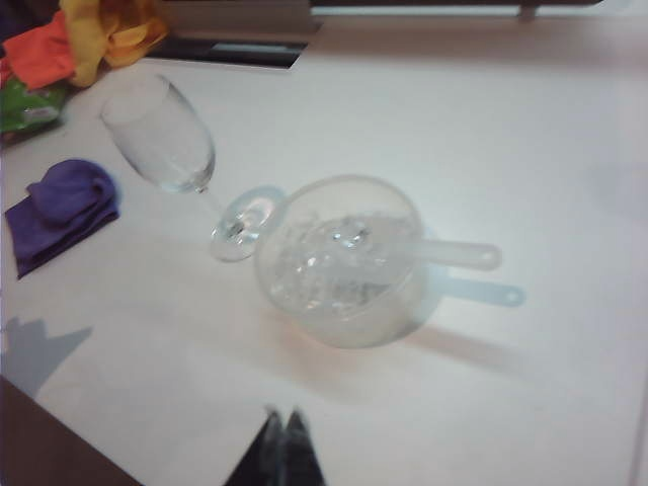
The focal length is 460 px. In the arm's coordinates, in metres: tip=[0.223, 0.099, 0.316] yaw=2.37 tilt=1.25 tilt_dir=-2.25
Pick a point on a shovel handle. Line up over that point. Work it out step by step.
Shovel handle: at (462, 254)
Spot straight below the gripper: below the picture
Error right in the picture ≈ 0.056 m
Error up in the picture ≈ 0.225 m
Picture right, in the arm's axes = (cos(yaw), sin(yaw)) = (cos(2.37), sin(2.37)) = (-0.717, 0.697)
Picture up, in the arm's axes = (-sin(yaw), cos(yaw)) = (-0.697, -0.717)
Move = error right * picture right + error up * picture up = 0.056 * (-0.717, 0.697) + 0.225 * (-0.697, -0.717) = (-0.197, -0.122) m
Target = tip + move = (0.223, 0.099) + (-0.197, -0.122) = (0.026, -0.023) m
Length of the move = sqrt((-0.197)^2 + (-0.122)^2) = 0.232 m
Lined up before moving (within 0.02 m)? 0.232 >= 0.02, so no
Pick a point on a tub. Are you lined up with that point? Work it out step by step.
Tub: at (338, 263)
Spot straight below the gripper: below the picture
Error right in the picture ≈ -0.050 m
Error up in the picture ≈ 0.212 m
Picture right, in the arm's axes = (cos(yaw), sin(yaw)) = (cos(2.37), sin(2.37)) = (-0.717, 0.697)
Picture up, in the arm's axes = (-sin(yaw), cos(yaw)) = (-0.697, -0.717)
Move = error right * picture right + error up * picture up = -0.050 * (-0.717, 0.697) + 0.212 * (-0.697, -0.717) = (-0.112, -0.187) m
Target = tip + move = (0.223, 0.099) + (-0.112, -0.187) = (0.111, -0.088) m
Length of the move = sqrt((-0.112)^2 + (-0.187)^2) = 0.218 m
Lined up (within 0.02 m)? 0.218 >= 0.02, so no
